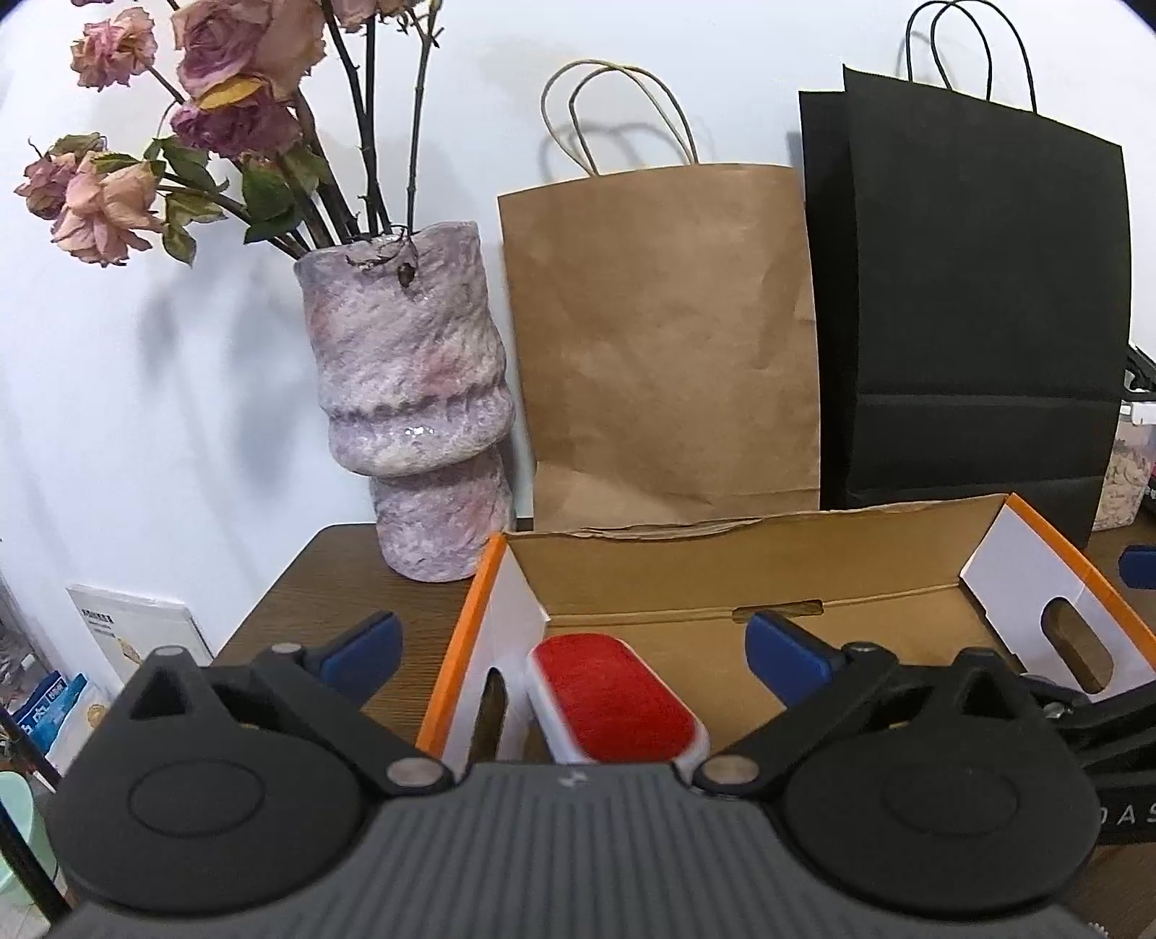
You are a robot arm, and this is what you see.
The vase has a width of 121 millimeters.
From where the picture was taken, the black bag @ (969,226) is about 228 millimeters away.
